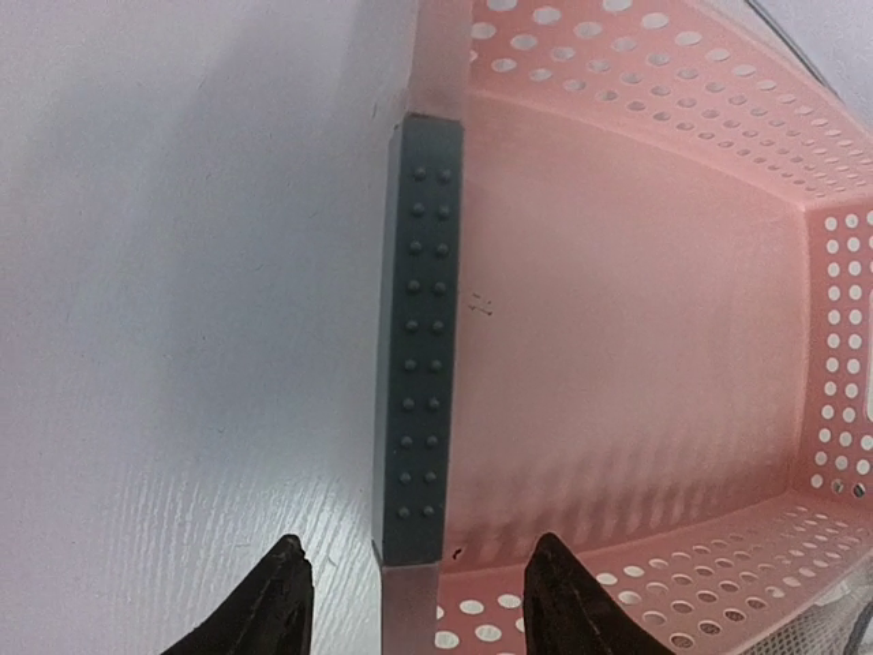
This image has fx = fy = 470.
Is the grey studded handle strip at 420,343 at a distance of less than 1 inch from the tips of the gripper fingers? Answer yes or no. no
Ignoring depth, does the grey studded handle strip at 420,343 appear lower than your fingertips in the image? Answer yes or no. no
